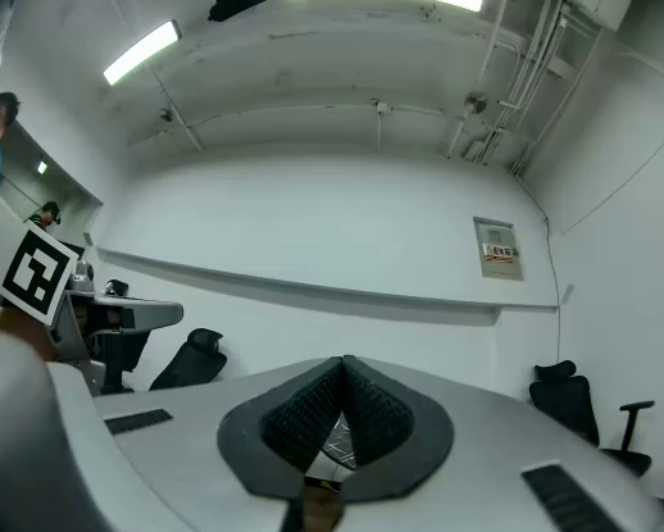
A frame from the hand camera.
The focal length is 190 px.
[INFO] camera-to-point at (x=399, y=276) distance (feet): 4.3
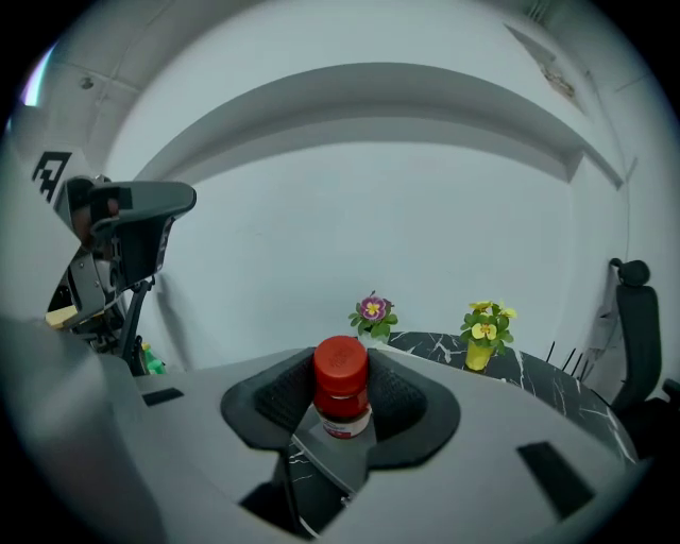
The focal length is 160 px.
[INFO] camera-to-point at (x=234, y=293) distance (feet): 1.9
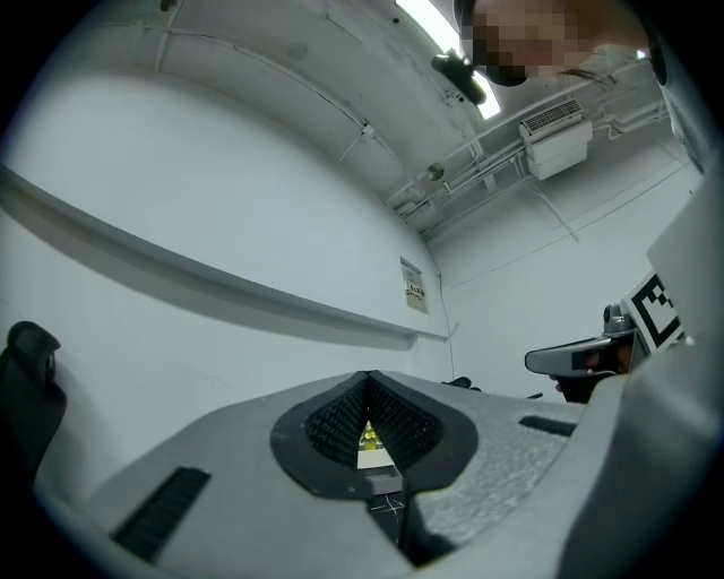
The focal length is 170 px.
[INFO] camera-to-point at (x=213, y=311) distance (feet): 2.0
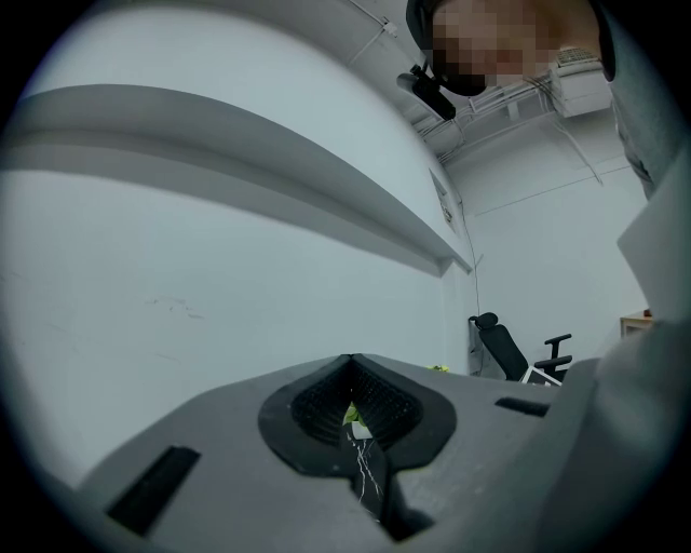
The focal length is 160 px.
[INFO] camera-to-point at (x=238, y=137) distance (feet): 1.0
